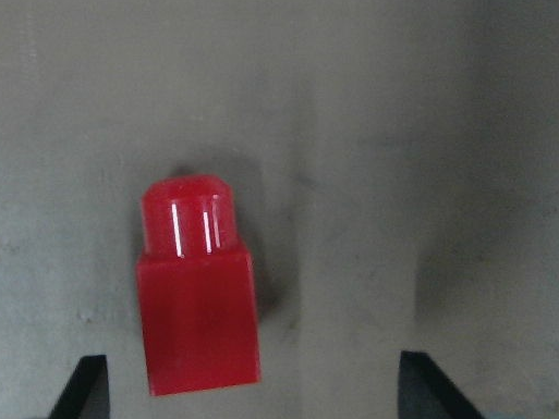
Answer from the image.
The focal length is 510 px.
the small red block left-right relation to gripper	Left.
